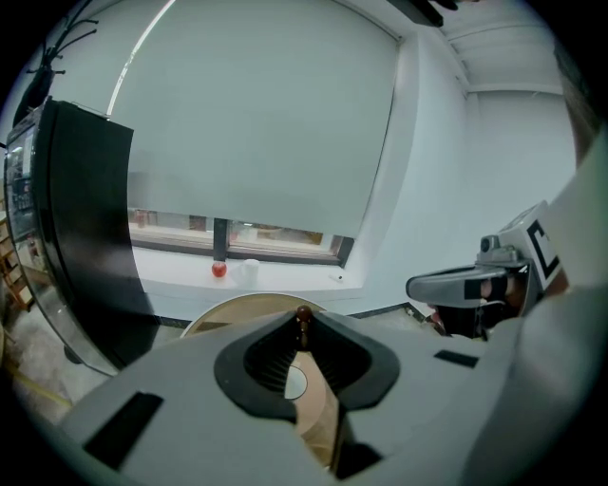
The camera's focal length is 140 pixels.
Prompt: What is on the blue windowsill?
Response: The windowsill is white, not blue, and a small round red object and a whitish object are on it.

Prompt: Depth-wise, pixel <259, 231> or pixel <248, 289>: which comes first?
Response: pixel <248, 289>

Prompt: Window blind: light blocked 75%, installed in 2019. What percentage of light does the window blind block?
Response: 75%

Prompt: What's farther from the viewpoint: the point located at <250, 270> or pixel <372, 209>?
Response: pixel <372, 209>

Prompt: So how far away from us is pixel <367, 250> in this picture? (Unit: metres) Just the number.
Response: 0.947

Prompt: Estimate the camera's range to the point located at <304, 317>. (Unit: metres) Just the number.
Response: 0.104

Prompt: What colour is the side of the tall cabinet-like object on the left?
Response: Black

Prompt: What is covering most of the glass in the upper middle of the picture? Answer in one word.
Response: Blind

